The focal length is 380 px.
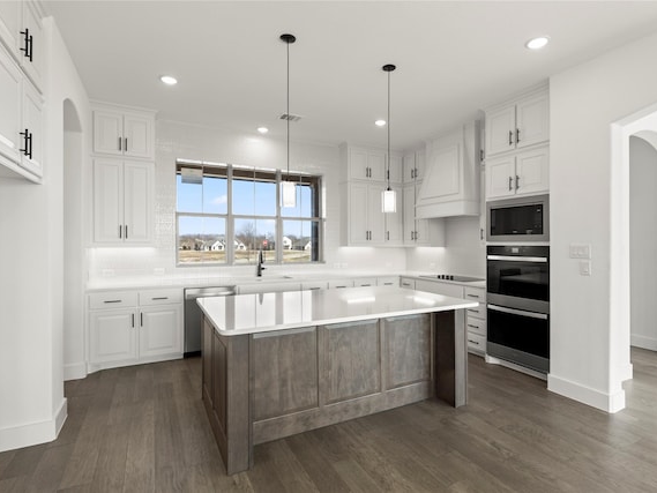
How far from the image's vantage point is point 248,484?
2.19m

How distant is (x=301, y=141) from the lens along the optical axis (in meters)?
5.66

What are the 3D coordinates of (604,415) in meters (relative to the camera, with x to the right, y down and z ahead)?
(2.20, 1.34, 2.95)

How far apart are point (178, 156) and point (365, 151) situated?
2707 mm

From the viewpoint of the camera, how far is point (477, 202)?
4.80 m

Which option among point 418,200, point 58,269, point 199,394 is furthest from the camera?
point 418,200

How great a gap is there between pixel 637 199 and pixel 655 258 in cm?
77

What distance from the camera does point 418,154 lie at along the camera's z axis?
19.2 feet

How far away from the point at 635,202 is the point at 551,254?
2291 millimetres

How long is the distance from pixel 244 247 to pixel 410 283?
8.22 ft

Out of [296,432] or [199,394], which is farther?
[199,394]

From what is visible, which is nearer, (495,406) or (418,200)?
(495,406)

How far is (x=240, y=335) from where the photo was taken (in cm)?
234

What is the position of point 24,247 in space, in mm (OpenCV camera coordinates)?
(-2047, 7, 2607)

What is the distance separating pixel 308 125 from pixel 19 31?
10.2 feet

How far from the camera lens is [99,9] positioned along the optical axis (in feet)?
8.50

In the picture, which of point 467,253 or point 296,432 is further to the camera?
point 467,253

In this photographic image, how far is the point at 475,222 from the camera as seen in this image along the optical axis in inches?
208

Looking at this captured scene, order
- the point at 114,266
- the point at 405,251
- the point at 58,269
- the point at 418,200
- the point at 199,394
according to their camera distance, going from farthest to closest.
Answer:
1. the point at 405,251
2. the point at 418,200
3. the point at 114,266
4. the point at 199,394
5. the point at 58,269

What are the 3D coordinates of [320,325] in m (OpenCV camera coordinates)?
(-0.05, 0.52, 2.51)

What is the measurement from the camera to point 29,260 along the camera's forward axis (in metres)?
2.62

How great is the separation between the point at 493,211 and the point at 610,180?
1.22m

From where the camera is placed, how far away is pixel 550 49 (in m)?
2.98
